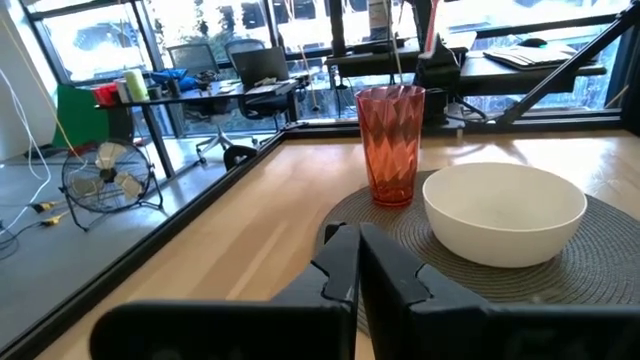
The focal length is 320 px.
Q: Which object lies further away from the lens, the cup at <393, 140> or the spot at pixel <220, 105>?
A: the spot at pixel <220, 105>
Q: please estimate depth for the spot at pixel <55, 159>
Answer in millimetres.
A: 3361 millimetres
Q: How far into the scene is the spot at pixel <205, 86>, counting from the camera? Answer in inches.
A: 88.3 inches
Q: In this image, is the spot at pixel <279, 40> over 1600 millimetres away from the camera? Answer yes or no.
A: yes
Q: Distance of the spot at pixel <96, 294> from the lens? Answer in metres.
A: 0.367 metres
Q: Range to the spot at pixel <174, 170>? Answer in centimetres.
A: 269.6 centimetres
